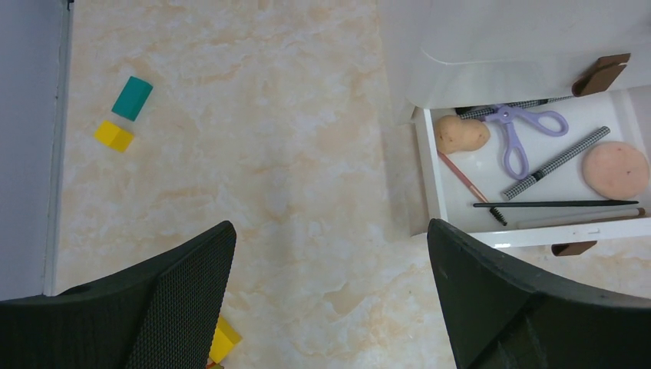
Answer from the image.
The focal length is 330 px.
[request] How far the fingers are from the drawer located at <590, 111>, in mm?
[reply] About 358 mm from the drawer located at <590, 111>.
